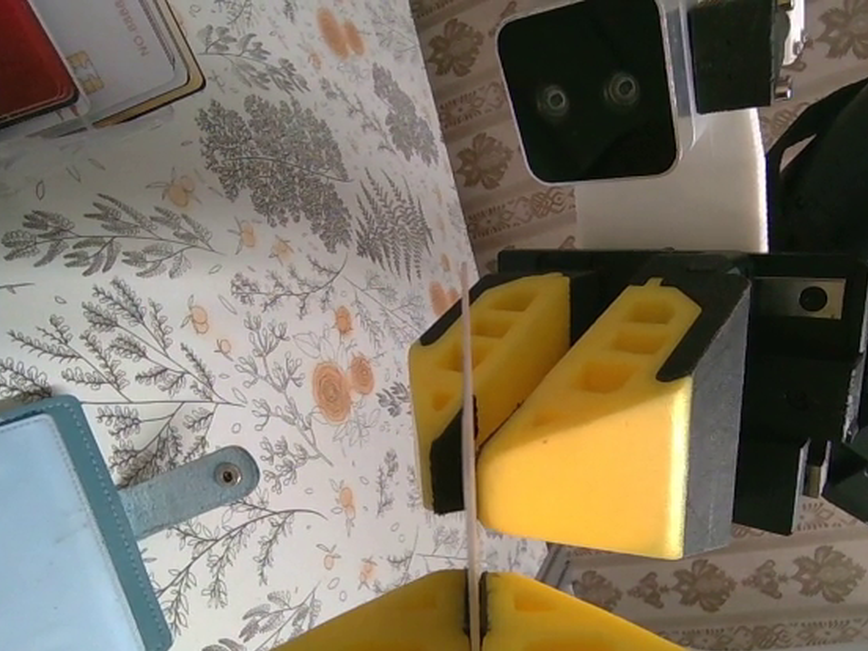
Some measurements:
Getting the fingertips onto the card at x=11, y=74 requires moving 0.132 m left, 0.074 m up and 0.125 m forward.
